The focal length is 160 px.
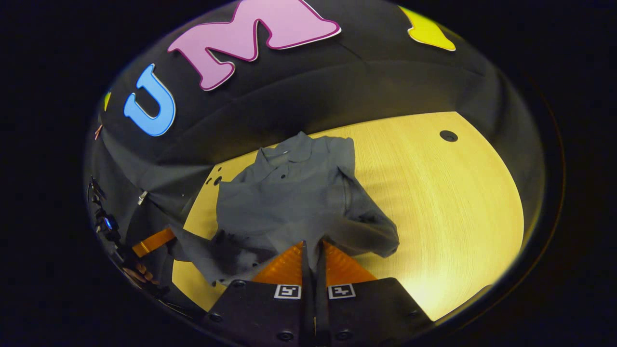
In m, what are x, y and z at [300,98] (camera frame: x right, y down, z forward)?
(-0.024, -0.226, 0.342)

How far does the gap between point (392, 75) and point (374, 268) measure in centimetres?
45.1

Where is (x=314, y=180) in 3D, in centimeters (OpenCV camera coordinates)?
(1.0, 0.8, 34.8)

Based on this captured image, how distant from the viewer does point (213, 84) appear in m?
0.252

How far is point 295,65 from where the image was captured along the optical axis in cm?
24.6

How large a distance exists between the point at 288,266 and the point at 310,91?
1.258 ft

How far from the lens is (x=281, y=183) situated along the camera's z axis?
391mm

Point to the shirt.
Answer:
(285, 197)

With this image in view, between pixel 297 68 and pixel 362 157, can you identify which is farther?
pixel 362 157

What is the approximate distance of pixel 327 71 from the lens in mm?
262

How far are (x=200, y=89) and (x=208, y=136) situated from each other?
230mm

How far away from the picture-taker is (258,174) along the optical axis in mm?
470

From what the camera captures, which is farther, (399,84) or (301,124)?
(301,124)

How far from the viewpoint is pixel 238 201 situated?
385 millimetres

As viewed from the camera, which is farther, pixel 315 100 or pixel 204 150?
pixel 204 150

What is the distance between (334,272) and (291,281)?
0.029 m

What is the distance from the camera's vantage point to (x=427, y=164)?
25.9cm

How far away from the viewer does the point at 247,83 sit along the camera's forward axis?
10.89 inches
